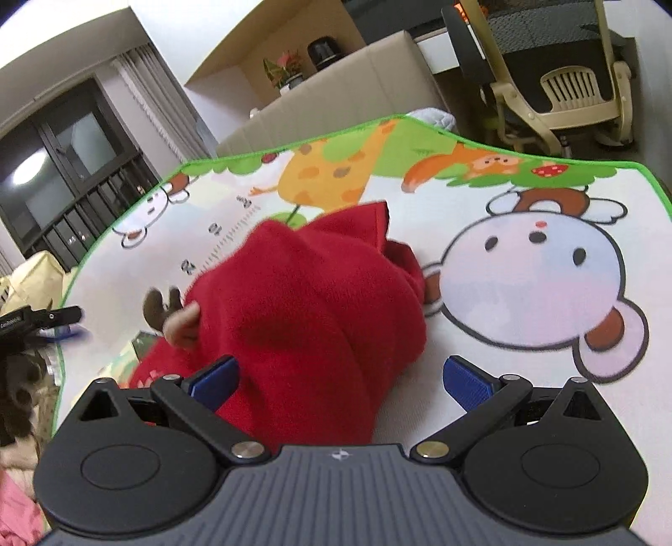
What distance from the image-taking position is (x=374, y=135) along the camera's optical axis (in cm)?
64.6

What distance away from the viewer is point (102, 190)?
6.434ft

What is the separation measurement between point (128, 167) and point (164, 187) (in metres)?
2.110

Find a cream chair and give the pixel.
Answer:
(580,93)

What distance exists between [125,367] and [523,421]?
1.942 ft

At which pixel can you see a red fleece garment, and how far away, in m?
(311,319), 0.153 m

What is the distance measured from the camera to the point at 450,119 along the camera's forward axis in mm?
936

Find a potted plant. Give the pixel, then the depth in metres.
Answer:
(290, 67), 1.372 metres

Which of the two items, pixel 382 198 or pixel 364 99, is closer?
pixel 382 198

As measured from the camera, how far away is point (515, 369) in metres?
0.168

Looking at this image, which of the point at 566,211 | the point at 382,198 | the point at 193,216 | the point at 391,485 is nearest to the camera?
the point at 391,485

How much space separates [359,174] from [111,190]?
2.482 meters

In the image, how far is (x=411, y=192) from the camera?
1.649 feet

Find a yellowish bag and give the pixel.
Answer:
[34, 277]

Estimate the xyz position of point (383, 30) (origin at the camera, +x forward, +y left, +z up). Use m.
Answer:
(1.176, -0.214, 1.283)

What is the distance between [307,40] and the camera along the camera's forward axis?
1490mm

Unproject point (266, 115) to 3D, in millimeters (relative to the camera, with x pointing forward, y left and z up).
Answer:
(1446, 391, 899)

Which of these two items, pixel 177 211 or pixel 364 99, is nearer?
pixel 177 211

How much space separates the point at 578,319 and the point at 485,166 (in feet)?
1.274

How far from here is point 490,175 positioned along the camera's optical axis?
1.413 ft

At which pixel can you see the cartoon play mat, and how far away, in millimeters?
(525, 286), 210 millimeters

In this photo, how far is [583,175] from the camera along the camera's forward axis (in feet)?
0.961
